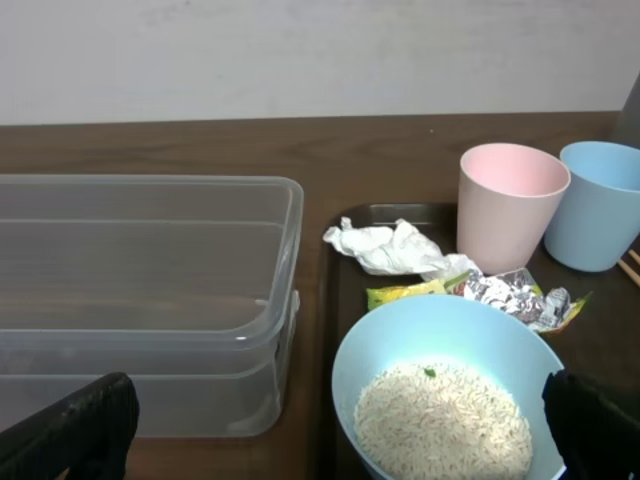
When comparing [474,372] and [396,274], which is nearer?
[474,372]

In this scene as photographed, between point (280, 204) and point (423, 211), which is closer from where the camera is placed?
point (280, 204)

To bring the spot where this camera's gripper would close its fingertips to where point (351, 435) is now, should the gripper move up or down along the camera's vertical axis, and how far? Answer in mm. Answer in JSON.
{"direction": "down", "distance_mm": 58}

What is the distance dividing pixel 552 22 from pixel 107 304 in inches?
23.21

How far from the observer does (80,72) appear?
0.572 m

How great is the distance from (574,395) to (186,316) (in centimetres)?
28.1

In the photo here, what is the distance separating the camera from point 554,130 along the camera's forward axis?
552 millimetres

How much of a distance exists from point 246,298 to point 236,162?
0.746ft

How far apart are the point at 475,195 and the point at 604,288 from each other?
0.134 m

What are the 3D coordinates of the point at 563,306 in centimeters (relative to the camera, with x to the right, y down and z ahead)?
(16.9, 4.6, 29.1)

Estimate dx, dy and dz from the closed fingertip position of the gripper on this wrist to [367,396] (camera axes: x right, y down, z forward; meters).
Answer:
(0.023, 0.055, 0.150)

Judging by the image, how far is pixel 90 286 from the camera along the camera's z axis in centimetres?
33.9

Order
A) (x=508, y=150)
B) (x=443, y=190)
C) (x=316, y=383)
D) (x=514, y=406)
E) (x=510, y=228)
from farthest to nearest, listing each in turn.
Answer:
(x=443, y=190) → (x=508, y=150) → (x=510, y=228) → (x=316, y=383) → (x=514, y=406)

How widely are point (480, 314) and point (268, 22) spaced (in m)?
0.449

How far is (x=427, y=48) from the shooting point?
549mm

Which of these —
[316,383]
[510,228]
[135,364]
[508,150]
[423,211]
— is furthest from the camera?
[423,211]

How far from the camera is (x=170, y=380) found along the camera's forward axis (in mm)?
207

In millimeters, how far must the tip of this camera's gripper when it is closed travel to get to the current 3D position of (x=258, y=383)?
131

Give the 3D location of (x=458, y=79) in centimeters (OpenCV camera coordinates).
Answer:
(18.6, -21.6, 57.1)

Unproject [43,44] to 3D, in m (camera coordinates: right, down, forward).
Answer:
(-0.344, -0.243, 0.553)

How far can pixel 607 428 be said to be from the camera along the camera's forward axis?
0.238 ft

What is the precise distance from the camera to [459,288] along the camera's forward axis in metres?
0.300

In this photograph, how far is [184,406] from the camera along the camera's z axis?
0.224 m

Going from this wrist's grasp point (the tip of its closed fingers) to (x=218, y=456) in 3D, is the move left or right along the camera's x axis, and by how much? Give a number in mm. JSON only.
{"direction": "left", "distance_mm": 60}

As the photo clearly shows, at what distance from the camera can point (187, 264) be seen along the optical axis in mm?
322

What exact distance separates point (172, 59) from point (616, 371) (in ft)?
1.884

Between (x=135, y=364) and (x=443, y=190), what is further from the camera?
(x=443, y=190)
